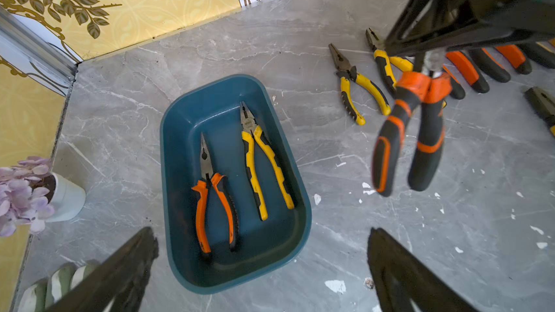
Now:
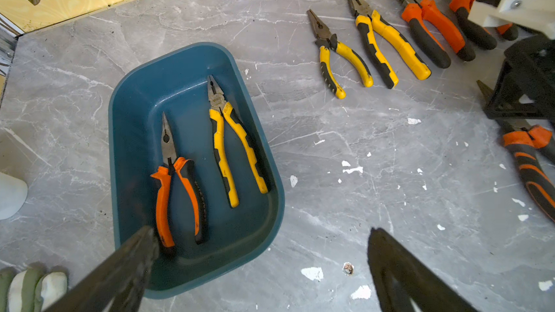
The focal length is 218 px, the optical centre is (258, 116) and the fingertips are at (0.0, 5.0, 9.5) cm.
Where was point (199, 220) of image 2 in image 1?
[233, 230]
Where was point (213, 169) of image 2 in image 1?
[245, 185]
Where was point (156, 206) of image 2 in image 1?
[196, 215]
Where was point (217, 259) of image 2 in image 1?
[248, 266]
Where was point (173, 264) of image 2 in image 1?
[209, 268]
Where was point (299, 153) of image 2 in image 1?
[322, 173]
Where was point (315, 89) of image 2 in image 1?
[337, 115]
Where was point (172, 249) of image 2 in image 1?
[209, 255]
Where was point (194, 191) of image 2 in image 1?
[229, 203]
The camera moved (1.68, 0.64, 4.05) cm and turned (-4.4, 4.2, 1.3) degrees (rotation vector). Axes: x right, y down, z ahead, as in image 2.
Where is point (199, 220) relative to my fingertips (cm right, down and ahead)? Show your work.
In image 1: (233, 230)
Lens distortion: small
With the camera's turn undone = (233, 230) rotated by (4.4, -4.2, -1.3) degrees = (220, 211)
Disparity in x = 220 - 199 = 21 px
Pixels from centre = 220 - 258 = -38 px
Depth = (focal length * move right - pixels from centre * move ahead) / disparity = (218 * 1.68 - (-38) * 4.05) / 21 = (366.24 - (-153.9)) / 21 = 520.14 / 21 = 24.8 cm
Right of the camera ~ -6.7 cm
Down from the camera ~ 11.2 cm
Offset = (right, down, depth) - fingertips = (-6.7, 11.2, 24.8) - (0.0, 5.0, 9.5) = (-6.7, 6.2, 15.3) cm
Between the fingers? no
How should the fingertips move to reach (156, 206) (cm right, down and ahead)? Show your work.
In image 1: (196, 215)
Lens distortion: small
With the camera's turn undone = (196, 215) rotated by (4.4, -4.2, -1.3) degrees = (183, 199)
Disparity in x = 183 - 156 = 27 px
Pixels from centre = 183 - 258 = -75 px
Depth = (focal length * move right - pixels from centre * move ahead) / disparity = (218 * 1.68 - (-75) * 4.05) / 27 = (366.24 - (-303.75)) / 27 = 669.99 / 27 = 24.8 cm
Right of the camera ~ -11.6 cm
Down from the camera ~ 9.6 cm
Offset = (right, down, depth) - fingertips = (-11.6, 9.6, 24.8) - (0.0, 5.0, 9.5) = (-11.6, 4.6, 15.3) cm
Between the fingers? no
